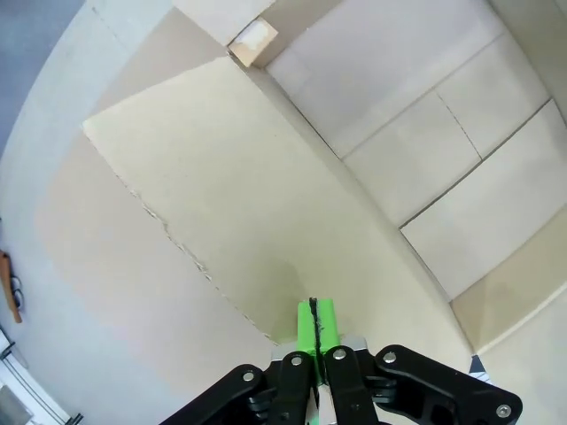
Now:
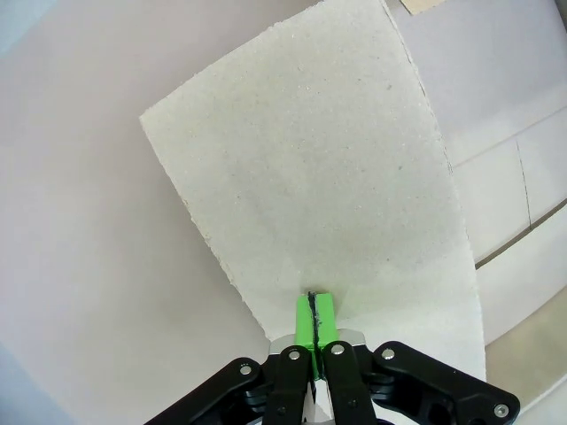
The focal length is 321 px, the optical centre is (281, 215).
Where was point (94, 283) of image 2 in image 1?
[164, 250]
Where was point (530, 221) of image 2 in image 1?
[480, 156]
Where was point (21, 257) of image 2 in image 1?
[115, 242]
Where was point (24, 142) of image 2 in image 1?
[109, 167]
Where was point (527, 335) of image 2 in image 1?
[516, 264]
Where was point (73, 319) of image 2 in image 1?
[153, 280]
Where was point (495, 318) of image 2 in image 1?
[477, 249]
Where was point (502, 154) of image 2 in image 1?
[427, 105]
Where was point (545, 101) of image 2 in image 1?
[462, 50]
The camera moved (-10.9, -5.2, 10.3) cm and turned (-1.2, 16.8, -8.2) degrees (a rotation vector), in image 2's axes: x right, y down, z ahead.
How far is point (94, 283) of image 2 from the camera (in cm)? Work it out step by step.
In image 1: (164, 250)
Lens distortion: too large to triangulate
Estimated depth ≈ 24.2 cm
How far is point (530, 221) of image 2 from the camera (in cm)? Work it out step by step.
In image 1: (480, 156)
Lens distortion: too large to triangulate
Estimated depth ≈ 23.9 cm
